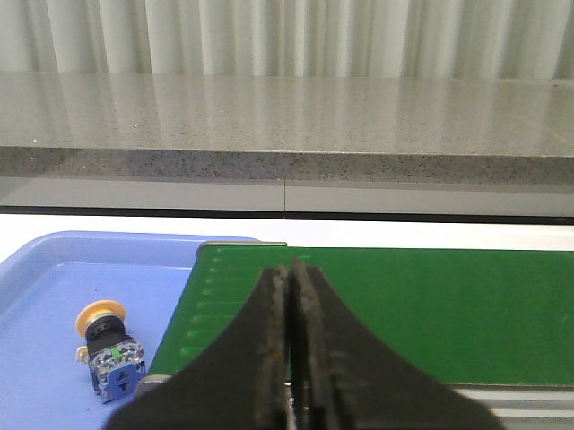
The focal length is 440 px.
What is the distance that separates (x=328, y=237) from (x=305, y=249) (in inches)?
6.36

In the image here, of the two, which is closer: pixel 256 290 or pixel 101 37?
pixel 256 290

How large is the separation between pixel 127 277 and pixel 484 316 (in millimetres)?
339

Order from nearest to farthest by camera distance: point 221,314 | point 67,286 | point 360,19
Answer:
point 221,314 → point 67,286 → point 360,19

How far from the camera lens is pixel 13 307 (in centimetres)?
41.0

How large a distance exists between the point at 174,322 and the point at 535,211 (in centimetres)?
49.3

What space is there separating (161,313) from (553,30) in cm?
101.8

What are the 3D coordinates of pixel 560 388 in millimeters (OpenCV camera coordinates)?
(151, 107, 245)

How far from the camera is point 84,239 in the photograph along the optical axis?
1.569 feet

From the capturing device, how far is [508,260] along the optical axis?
1.205 ft

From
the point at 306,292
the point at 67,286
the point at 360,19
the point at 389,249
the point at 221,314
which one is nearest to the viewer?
the point at 306,292

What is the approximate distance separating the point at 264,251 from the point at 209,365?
30.9 centimetres

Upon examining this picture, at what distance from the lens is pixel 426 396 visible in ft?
0.20

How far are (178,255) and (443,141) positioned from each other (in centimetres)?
37.1

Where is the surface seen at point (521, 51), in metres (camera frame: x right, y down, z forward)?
(0.539, -0.331, 1.023)

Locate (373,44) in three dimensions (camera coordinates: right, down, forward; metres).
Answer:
(0.202, -0.356, 1.042)

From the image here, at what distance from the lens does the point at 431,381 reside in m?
0.07

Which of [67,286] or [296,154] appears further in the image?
[296,154]

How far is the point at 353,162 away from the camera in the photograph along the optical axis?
550 mm

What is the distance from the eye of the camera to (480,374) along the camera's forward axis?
0.831ft

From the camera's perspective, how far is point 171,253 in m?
0.47

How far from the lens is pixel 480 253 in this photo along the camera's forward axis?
37.7 centimetres

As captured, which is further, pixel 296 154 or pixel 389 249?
pixel 296 154
